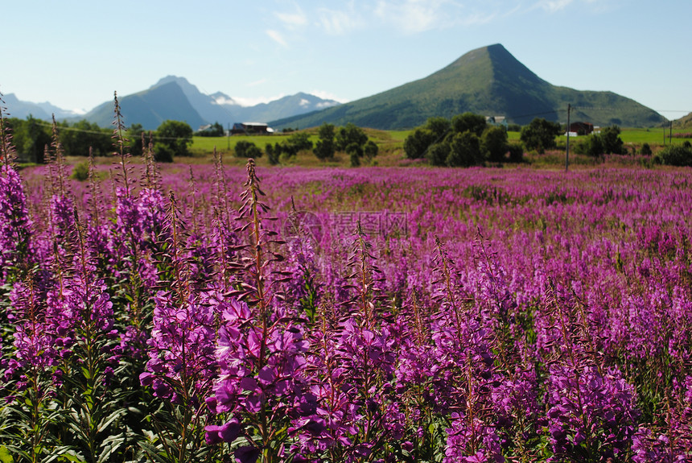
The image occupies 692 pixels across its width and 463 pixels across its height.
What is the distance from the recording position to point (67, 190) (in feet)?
21.1

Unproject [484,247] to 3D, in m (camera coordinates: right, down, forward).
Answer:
(1.34, 0.16, 3.56)

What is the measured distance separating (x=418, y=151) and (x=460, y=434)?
148 ft

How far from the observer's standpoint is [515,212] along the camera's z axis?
1138 centimetres

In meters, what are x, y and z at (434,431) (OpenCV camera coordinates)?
(0.71, 1.60, 2.96)

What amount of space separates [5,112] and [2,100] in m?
0.34

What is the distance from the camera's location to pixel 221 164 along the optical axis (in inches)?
231

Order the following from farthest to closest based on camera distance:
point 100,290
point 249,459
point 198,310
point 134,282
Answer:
point 134,282 → point 100,290 → point 198,310 → point 249,459

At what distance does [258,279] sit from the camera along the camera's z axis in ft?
5.00

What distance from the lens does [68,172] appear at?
7.43 meters

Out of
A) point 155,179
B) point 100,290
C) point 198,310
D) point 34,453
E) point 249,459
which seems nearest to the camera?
point 249,459

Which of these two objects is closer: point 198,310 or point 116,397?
point 198,310

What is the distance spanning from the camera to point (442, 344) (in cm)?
259

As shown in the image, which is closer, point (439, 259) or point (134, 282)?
point (439, 259)

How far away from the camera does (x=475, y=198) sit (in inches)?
575

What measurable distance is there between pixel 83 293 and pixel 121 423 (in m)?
1.28

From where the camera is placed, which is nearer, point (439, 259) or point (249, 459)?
point (249, 459)

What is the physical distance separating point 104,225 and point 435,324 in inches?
217

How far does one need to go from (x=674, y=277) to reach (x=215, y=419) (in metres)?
6.83

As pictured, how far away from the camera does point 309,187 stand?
62.8 ft

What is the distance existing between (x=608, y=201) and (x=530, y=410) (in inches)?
490

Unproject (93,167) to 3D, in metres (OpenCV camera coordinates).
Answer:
(-4.53, -1.16, 6.62)

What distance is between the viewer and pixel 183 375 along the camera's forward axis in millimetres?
2119
